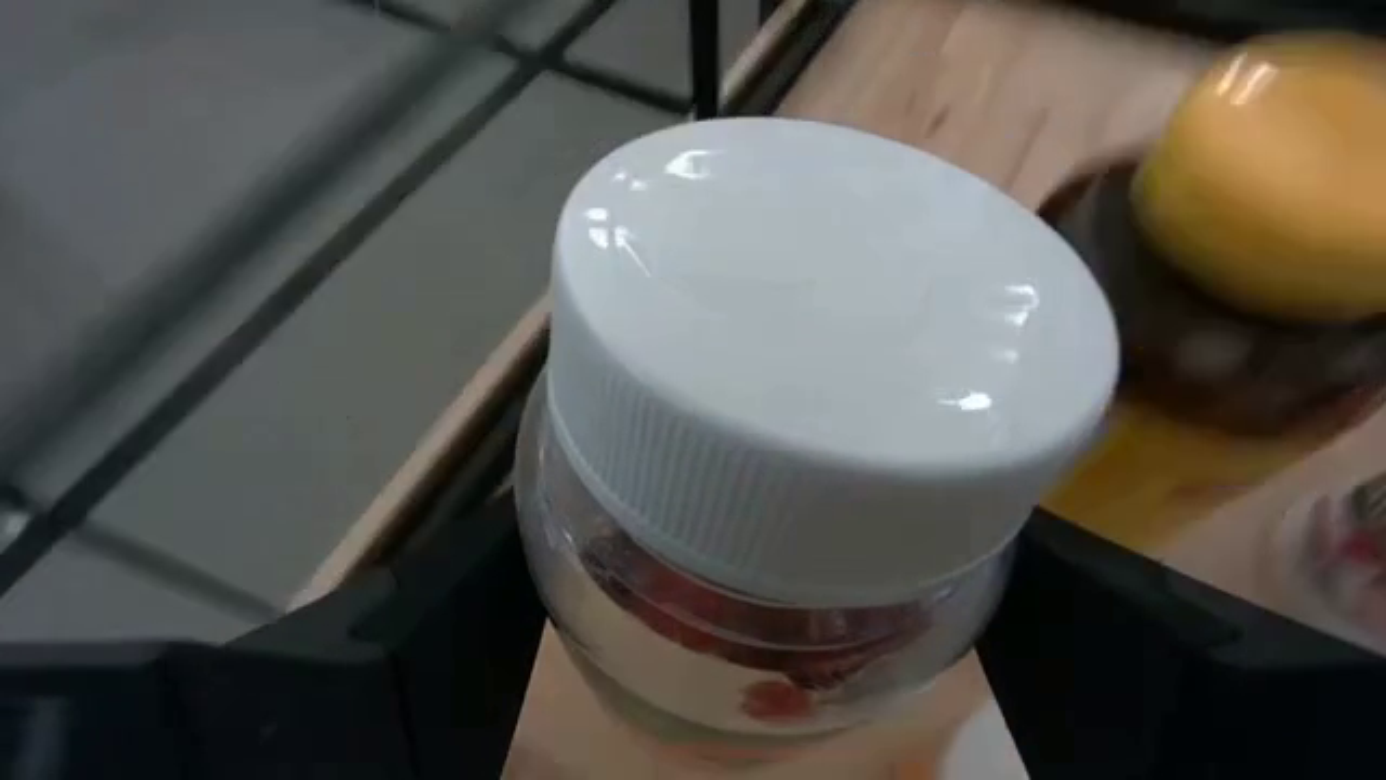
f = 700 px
If I flick the yellow cap at x=1259, y=193 sideways toward whichever left-or-right border of the image is closest, does it go right or left? right
Would the camera flash's light be weaker by the time it reached the white cap at x=834, y=343 than at the yellow cap at x=1259, y=193? no
To push the white cap at x=834, y=343 toward the yellow cap at x=1259, y=193, which side of the white cap at x=834, y=343 does my hand go on, left or right, from the camera's view? left
